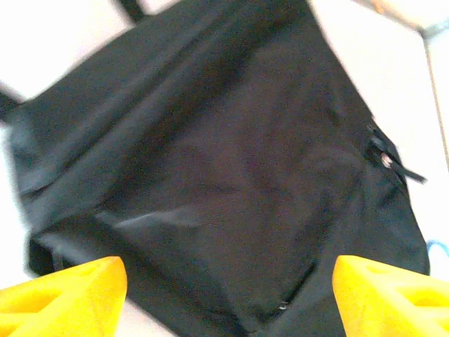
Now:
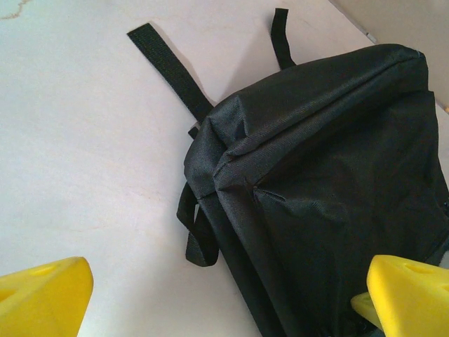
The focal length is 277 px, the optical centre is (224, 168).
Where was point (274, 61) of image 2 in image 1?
[124, 24]
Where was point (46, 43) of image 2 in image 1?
out of view
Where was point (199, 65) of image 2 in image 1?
[8, 66]
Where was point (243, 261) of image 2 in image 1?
hidden
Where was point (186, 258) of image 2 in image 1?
hidden
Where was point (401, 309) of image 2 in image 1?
on the gripper
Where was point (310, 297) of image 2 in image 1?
[208, 296]
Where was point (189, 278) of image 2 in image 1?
hidden
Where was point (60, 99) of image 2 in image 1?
out of view
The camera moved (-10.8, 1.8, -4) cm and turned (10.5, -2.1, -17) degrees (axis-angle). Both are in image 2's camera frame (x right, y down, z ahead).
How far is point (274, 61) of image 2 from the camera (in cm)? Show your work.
In image 1: (124, 24)
Lens distortion: small
Without the rotation = (124, 24) rotated by (-10.5, 2.1, 17) degrees = (178, 65)
Parallax in x = 178 - 274 = -96 px
Pixels from centre = 178 - 224 = -46 px
Depth = (focal length * move right - pixels from centre * move ahead) / parallax = (277 * (-10.8) - (-46) * (-4)) / (-96) = (-2991.6 - 184) / (-96) = -3175.6 / (-96) = 33.1 cm
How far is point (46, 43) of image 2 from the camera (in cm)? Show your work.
In image 1: out of view, so can't triangulate
Depth by eye ~ 19.9 cm
